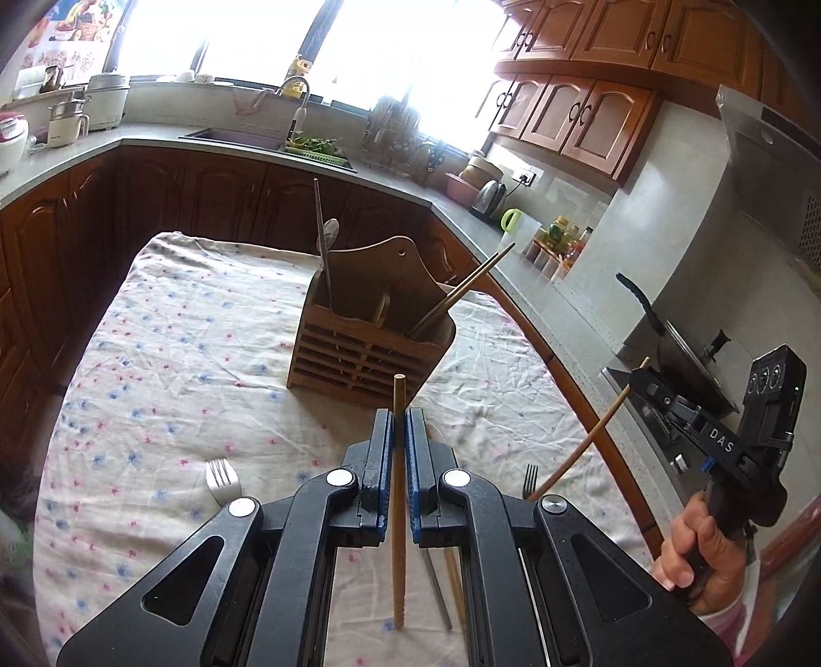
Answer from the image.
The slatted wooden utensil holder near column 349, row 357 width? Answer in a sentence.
It measures about 144 millimetres.
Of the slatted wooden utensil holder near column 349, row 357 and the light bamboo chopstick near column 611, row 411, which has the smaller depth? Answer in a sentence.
The light bamboo chopstick is nearer the lens.
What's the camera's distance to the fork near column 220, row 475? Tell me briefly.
Maybe 224 millimetres.
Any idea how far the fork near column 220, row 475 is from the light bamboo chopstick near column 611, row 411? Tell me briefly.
323 millimetres or so.
